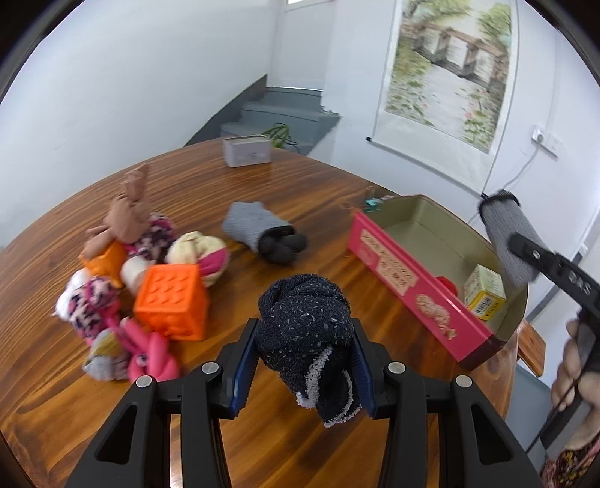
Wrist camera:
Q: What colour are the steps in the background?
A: The steps are a bluish grey.
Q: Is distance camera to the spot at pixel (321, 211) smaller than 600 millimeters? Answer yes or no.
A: yes
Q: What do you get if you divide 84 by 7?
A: Dividing 84 by 7 gives 12.
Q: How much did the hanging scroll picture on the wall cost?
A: Can't tell from the photo.
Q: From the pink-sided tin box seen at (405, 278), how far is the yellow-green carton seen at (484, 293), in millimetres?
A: 111
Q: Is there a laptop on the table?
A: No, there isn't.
